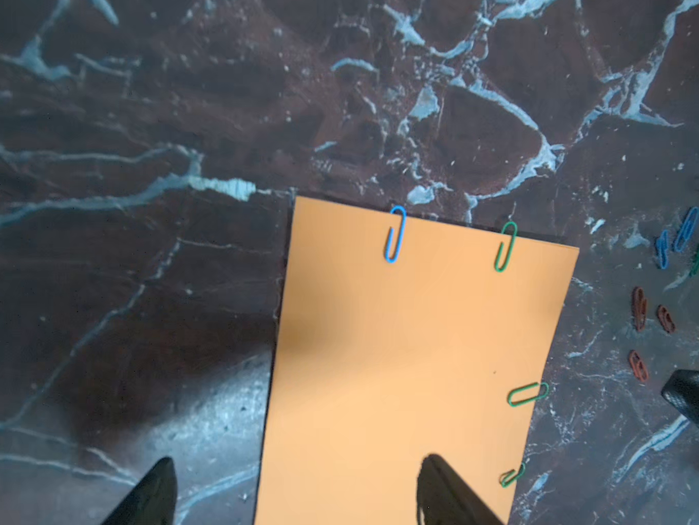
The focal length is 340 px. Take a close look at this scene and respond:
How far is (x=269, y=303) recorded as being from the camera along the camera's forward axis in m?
0.118

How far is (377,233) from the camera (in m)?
0.135

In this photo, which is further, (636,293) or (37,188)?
(636,293)

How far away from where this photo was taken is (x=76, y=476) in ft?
0.306

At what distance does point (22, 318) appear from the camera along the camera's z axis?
0.082 meters

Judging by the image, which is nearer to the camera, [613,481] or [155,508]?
[155,508]

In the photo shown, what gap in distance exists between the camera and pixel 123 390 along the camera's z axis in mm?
97

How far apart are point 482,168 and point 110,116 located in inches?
5.55

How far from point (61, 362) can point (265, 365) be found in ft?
0.205

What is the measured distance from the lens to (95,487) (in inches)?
3.79

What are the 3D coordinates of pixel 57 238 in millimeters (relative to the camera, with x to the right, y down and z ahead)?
(-81, -6, 85)

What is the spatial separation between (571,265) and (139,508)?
0.211 metres

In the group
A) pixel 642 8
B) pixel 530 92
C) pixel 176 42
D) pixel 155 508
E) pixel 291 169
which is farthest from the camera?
pixel 642 8

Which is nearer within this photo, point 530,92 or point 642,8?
point 530,92

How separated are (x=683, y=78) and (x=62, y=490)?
341 mm

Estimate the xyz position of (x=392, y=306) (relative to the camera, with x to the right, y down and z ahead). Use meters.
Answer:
(0.016, 0.017, 0.144)

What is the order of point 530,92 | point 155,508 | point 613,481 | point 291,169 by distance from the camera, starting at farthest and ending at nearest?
point 613,481 > point 530,92 > point 291,169 > point 155,508

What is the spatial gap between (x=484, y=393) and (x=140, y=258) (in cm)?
16.4

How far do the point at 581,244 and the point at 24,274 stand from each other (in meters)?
0.240

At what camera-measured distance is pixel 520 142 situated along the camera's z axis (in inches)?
6.64

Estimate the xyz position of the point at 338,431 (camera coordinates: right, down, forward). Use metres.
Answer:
(-0.005, 0.065, 0.139)

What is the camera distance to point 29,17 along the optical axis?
0.253ft

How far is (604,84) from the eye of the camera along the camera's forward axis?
192mm
